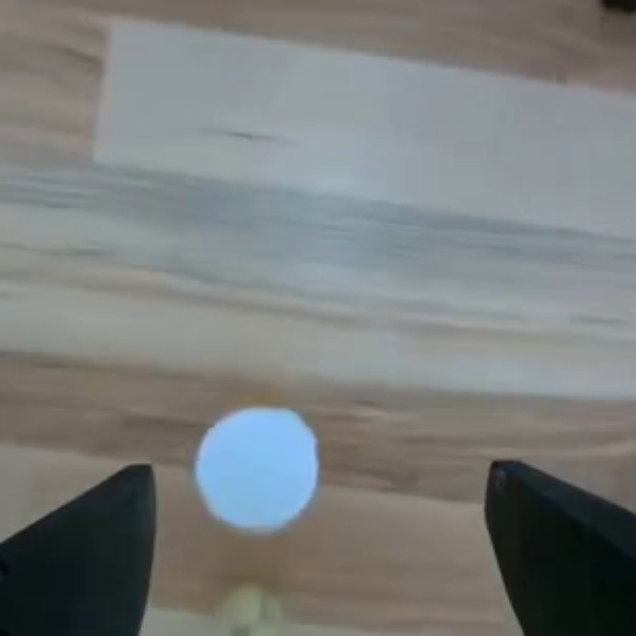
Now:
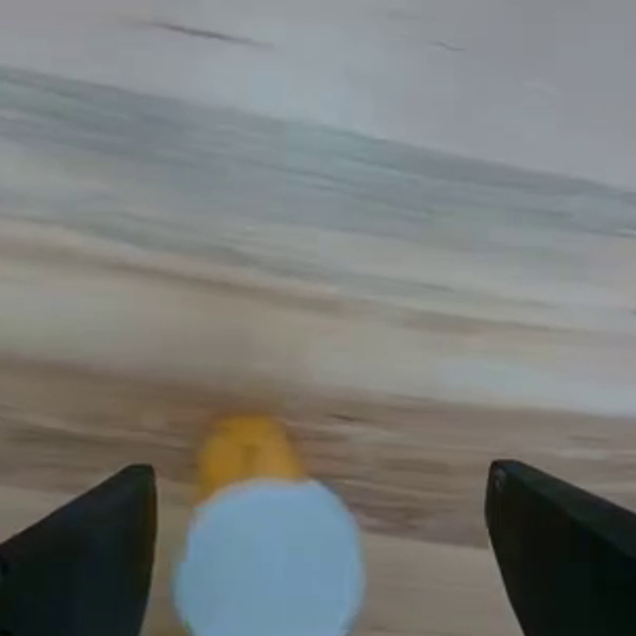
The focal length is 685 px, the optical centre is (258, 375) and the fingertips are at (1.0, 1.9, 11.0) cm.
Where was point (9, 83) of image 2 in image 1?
[121, 176]
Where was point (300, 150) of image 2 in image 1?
[326, 212]
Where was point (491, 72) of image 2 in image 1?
[459, 153]
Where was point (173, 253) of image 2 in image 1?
[238, 288]
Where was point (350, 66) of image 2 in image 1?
[360, 154]
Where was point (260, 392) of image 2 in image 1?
[302, 386]
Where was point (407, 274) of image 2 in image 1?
[406, 297]
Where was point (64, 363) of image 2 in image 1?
[162, 368]
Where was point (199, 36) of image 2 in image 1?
[254, 139]
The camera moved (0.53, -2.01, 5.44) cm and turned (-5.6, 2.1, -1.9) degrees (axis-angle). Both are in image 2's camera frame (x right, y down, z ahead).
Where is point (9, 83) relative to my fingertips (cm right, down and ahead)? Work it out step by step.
Match in image 1: (121, 176)
Lens distortion: small
With the camera's turn undone = (121, 176) rotated by (5.6, -2.1, 1.9) degrees = (98, 94)
Disparity in x = 98 - 9 = 89 px
Pixels from centre = 98 - 258 = -160 px
Depth = (focal length * move right - pixels from centre * move ahead) / disparity = (685 * 0.53 - (-160) * 5.44) / 89 = (363.05 - (-870.4)) / 89 = 1233.45 / 89 = 13.9 cm
Right of the camera = (x - centre x) * depth / focal length = (9 - 258) * 13.9 / 685 = -5.1 cm
Down from the camera = (y - centre y) * depth / focal length = (83 - 375) * 13.9 / 685 = -5.9 cm
From the fingertips = (right, down, depth) - fingertips = (-5.1, -5.9, 13.9) - (1.0, 1.9, 11.0) = (-6.1, -7.8, 2.9) cm
Between the fingers? no
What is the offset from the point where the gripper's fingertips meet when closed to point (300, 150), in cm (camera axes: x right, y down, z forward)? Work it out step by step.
Match in image 1: (326, 212)
Lens distortion: small
With the camera's turn undone = (326, 212) rotated by (5.6, -2.1, 1.9) degrees = (309, 142)
Disparity in x = 309 - 300 = 9 px, too small to triangulate
Depth by eye: about 14.2 cm
Right of the camera = (x - centre x) * depth / focal length = (300 - 258) * 14.2 / 685 = 0.9 cm
Down from the camera = (y - centre y) * depth / focal length = (150 - 375) * 14.2 / 685 = -4.7 cm
From the fingertips = (right, down, depth) - fingertips = (0.9, -4.7, 14.2) - (1.0, 1.9, 11.0) = (-0.1, -6.6, 3.2) cm
Between the fingers? no
